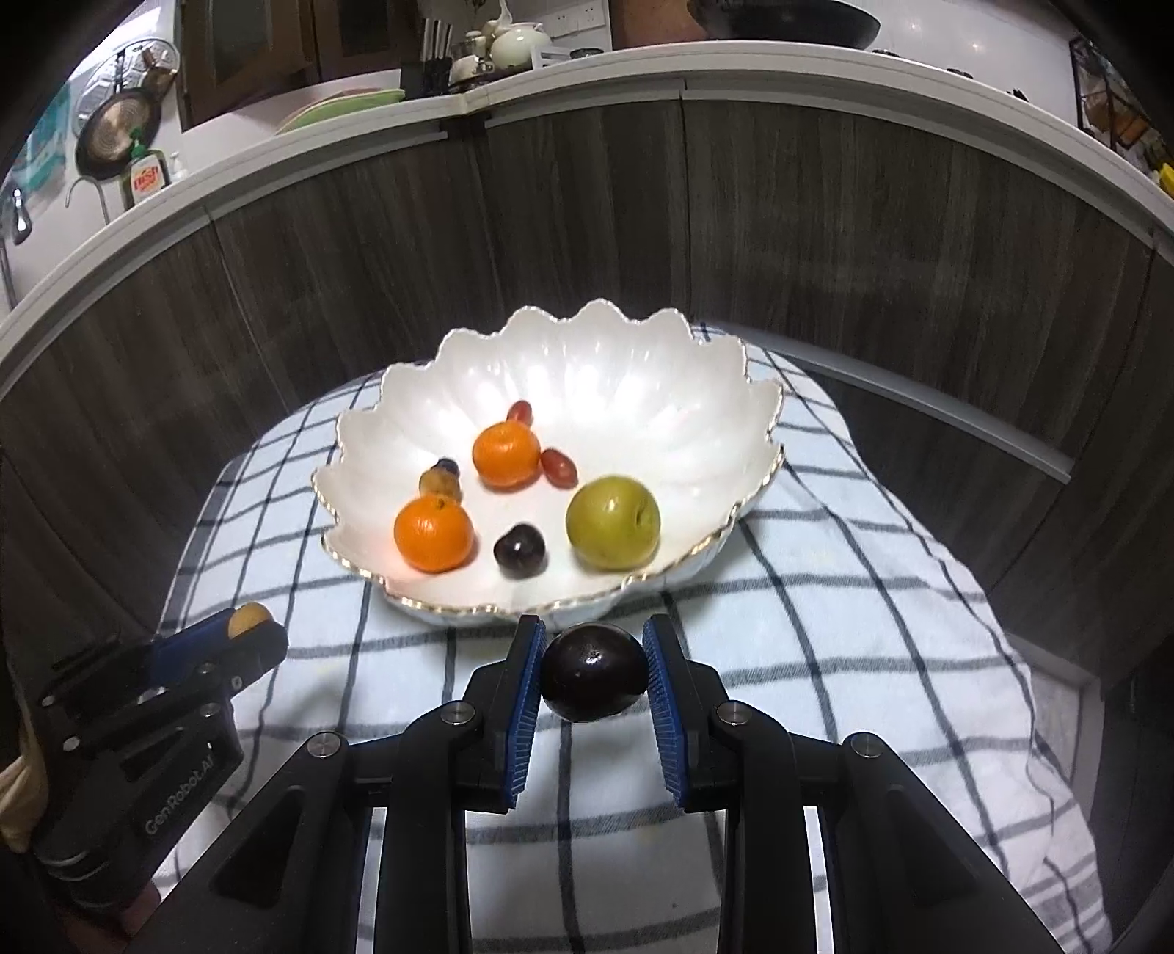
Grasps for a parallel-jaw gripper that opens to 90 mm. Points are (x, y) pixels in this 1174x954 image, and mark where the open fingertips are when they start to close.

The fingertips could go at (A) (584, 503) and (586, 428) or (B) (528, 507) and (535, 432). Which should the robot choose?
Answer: B

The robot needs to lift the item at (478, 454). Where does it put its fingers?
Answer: [[470, 473], [586, 459]]

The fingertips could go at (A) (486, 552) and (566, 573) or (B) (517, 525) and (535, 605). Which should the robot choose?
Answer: B

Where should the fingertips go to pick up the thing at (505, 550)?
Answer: [[502, 609], [543, 517]]

